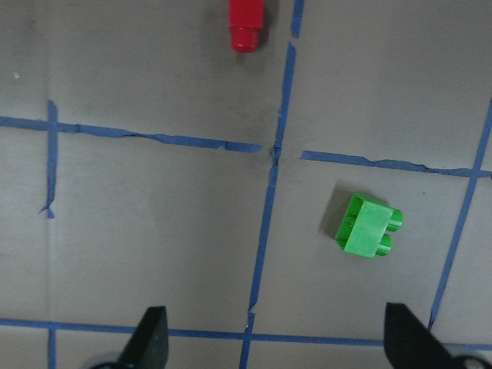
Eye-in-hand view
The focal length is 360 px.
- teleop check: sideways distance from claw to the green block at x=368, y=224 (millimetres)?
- To line the gripper up with the green block at x=368, y=224, it needs to move 120 millimetres to the right.
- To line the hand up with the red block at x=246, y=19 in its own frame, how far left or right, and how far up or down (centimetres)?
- The alignment correction needed for the red block at x=246, y=19 in the end effector's frame is 1.4 centimetres to the left and 19.5 centimetres up.
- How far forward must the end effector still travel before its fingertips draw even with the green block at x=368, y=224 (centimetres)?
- Moving straight along its axis, the tool tip reaches the level of the green block at x=368, y=224 after 23.1 centimetres.
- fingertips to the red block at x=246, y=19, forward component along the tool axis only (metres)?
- The approach-axis offset between the TCP and the red block at x=246, y=19 is 0.188 metres.
